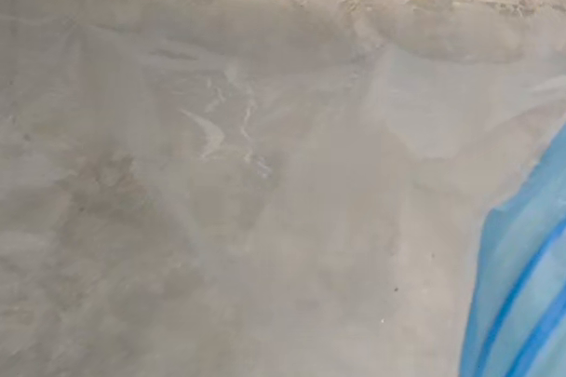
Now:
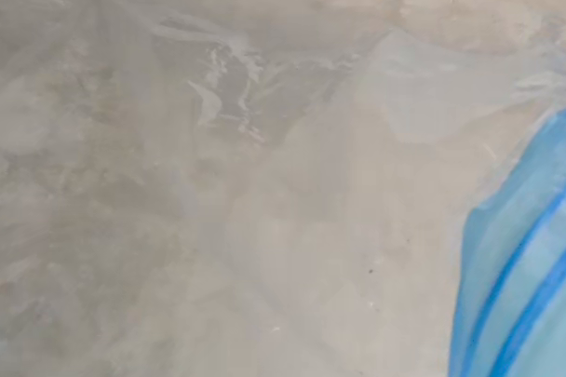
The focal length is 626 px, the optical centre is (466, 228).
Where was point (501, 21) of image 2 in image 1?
[561, 64]
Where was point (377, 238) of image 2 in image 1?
[422, 341]
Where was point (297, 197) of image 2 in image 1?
[333, 298]
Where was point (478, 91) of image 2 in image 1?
[536, 151]
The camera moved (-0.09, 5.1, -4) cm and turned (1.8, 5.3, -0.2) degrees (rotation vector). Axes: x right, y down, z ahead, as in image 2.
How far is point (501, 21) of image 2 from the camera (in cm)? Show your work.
Match in image 1: (561, 64)
Lens distortion: small, but non-square pixels can throw off triangulation
Depth by eye ≈ 42.7 cm
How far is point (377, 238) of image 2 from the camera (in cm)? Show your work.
Match in image 1: (422, 341)
Lens distortion: small, but non-square pixels can throw off triangulation
Depth by eye ≈ 31.4 cm
